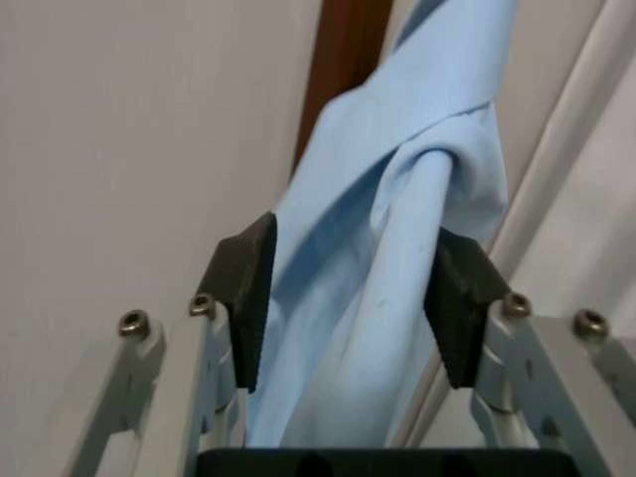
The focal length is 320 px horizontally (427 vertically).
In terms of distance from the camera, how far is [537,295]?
52.0 centimetres
